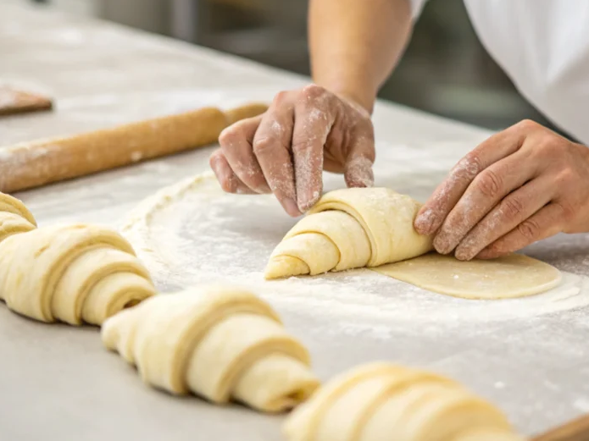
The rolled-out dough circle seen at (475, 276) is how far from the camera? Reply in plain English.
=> I'd say 103.0 cm.
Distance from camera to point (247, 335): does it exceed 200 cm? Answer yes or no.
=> No.
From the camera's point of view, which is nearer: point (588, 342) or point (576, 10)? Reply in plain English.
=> Point (588, 342) is the nearer one.
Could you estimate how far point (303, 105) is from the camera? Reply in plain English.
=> It's roughly 111.0 cm from the lens.
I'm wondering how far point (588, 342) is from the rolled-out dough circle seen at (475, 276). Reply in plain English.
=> I get 12.0 cm.
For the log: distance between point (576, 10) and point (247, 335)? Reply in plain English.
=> Approximately 49.6 cm.
